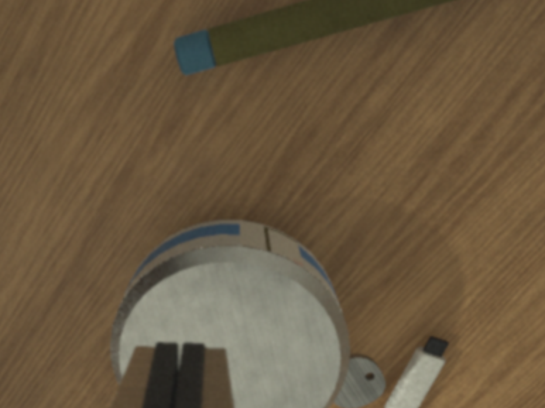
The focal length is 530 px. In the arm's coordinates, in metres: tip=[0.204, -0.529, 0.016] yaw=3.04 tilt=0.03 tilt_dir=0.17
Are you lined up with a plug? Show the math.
Plug: at (415, 381)
Going straight down, the gripper lands at: (196, 286)
Gap right in the picture ≈ 0.088 m
Gap up in the picture ≈ -0.054 m
Picture right, in the arm's axes = (cos(yaw), sin(yaw)) = (cos(3.04), sin(3.04)) = (-0.995, 0.101)
Picture up, in the arm's axes = (-sin(yaw), cos(yaw)) = (-0.101, -0.995)
Move = gap right · picture right + gap up · picture up = 0.088 · (-0.995, 0.101) + (-0.054) · (-0.101, -0.995) = (-0.082, 0.063) m
New position = tip + move = (0.204, -0.529) + (-0.082, 0.063) = (0.122, -0.466) m
Length of the move = √((-0.082)² + 0.063²) = 0.103 m
Lined up (within 0.02 m)? 0.103 ≥ 0.02, so no
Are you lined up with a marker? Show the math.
Marker: at (346, 9)
Going straight down, the gripper lands at: (196, 286)
Gap right in the picture ≈ 0.045 m
Gap up in the picture ≈ 0.085 m
Picture right, in the arm's axes = (cos(yaw), sin(yaw)) = (cos(3.04), sin(3.04)) = (-0.995, 0.101)
Picture up, in the arm's axes = (-sin(yaw), cos(yaw)) = (-0.101, -0.995)
Move = gap right · picture right + gap up · picture up = 0.045 · (-0.995, 0.101) + 0.085 · (-0.101, -0.995) = (-0.053, -0.080) m
New position = tip + move = (0.204, -0.529) + (-0.053, -0.080) = (0.151, -0.609) m
Length of the move = √((-0.053)² + (-0.080)²) = 0.096 m
Lined up (within 0.02 m)? 0.096 ≥ 0.02, so no
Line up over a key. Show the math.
Key: at (360, 383)
Going straight down, the gripper lands at: (196, 286)
Gap right in the picture ≈ 0.067 m
Gap up in the picture ≈ -0.057 m
Picture right, in the arm's axes = (cos(yaw), sin(yaw)) = (cos(3.04), sin(3.04)) = (-0.995, 0.101)
Picture up, in the arm's axes = (-sin(yaw), cos(yaw)) = (-0.101, -0.995)
Move = gap right · picture right + gap up · picture up = 0.067 · (-0.995, 0.101) + (-0.057) · (-0.101, -0.995) = (-0.061, 0.063) m
New position = tip + move = (0.204, -0.529) + (-0.061, 0.063) = (0.143, -0.466) m
Length of the move = √((-0.061)² + 0.063²) = 0.088 m
Lined up before moving (within 0.02 m)? 0.088 ≥ 0.02, so no
